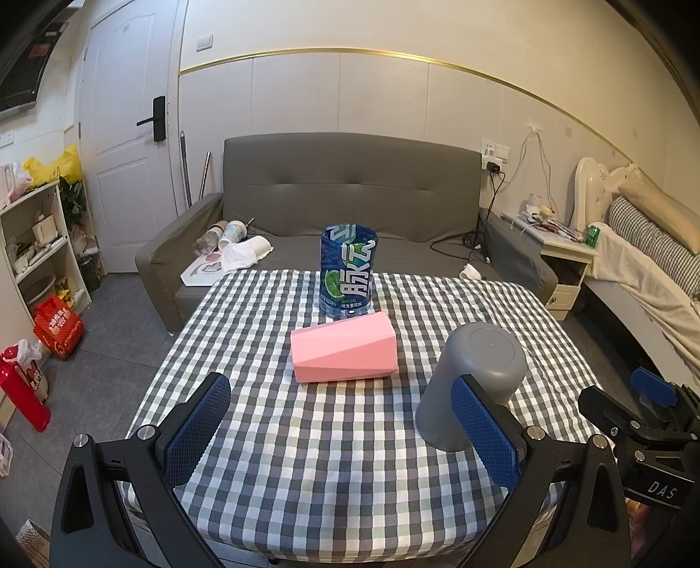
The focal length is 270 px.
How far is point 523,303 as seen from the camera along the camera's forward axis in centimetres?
40.6

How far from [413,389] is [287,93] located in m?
1.24

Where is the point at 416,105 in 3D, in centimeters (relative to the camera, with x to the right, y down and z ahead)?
(34.3, -86.7, 94.3)

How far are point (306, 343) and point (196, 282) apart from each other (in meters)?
0.72

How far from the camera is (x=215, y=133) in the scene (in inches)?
39.52

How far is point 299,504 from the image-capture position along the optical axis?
0.521 ft

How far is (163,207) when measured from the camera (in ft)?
3.94

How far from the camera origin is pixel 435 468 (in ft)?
0.61

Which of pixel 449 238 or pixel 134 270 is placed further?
pixel 134 270

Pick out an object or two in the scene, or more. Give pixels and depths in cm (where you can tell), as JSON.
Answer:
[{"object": "grey cup", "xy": [481, 351], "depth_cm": 16.7}, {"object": "blue drink container", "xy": [349, 275], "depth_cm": 31.2}, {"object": "grey sofa", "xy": [346, 205], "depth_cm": 108.5}, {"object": "checked tablecloth", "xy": [341, 437], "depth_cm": 21.4}, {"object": "shelf", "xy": [35, 244]}, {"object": "pink box", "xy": [344, 352], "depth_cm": 23.8}]

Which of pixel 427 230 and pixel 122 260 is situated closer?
pixel 427 230

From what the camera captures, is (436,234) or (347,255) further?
(436,234)

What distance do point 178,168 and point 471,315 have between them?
143.1 centimetres

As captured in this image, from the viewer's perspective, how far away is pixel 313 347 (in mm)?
241

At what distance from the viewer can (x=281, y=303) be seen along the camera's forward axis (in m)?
0.38

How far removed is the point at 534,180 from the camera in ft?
3.53

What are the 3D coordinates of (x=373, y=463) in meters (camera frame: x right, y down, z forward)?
(0.028, 0.137, 0.193)

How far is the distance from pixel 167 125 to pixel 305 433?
150.4 cm
